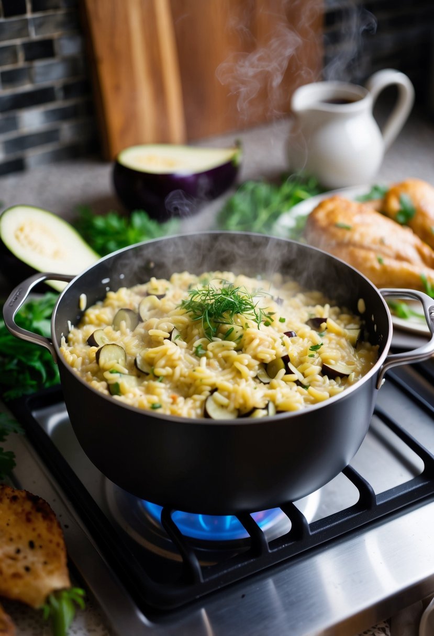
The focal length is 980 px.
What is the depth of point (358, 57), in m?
1.179
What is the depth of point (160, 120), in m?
1.050
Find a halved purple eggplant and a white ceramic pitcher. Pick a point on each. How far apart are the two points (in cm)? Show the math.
Halved purple eggplant: pixel (173, 177), depth ~ 93.7 cm
White ceramic pitcher: pixel (345, 128), depth ~ 96.6 cm
Offset in the image plane ~ 17.7 cm
Depth offset = 96.6 - 93.7 = 2.9 cm
Distance = sqrt(offset in the image plane**2 + depth offset**2) = sqrt(17.7**2 + 2.9**2) = 17.9 cm
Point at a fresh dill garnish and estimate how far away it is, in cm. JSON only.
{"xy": [223, 306], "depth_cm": 69.3}
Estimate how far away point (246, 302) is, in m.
0.696
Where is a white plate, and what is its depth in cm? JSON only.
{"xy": [351, 194], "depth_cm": 95.1}
